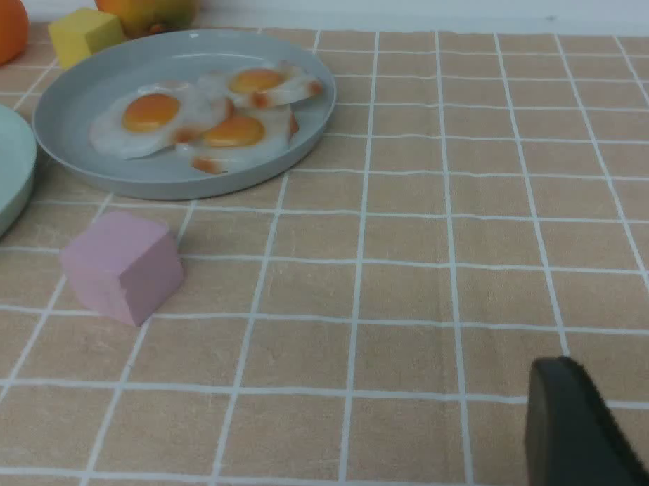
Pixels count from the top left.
Compared with the point at (149, 65), is the point at (218, 251) closer to the camera?
Answer:
Yes.
How far into the scene is the point at (451, 291), counting from the camera? In centimetres, please.
Answer:
Along the camera's viewing axis, the point at (451, 291) is 30.6 cm out.
Please report the distance between the lens and the point at (488, 347). In centimetres, please.
Answer:
The point at (488, 347) appears at a camera distance of 28.0 cm.
Give me the depth of the point at (297, 194). In centimetres, please.
Answer:
The point at (297, 194) sits 36.8 cm from the camera.
How far away does the point at (231, 333) sit from the point where this was shot? In centimetres, please.
Answer:
The point at (231, 333) appears at a camera distance of 29.4 cm.
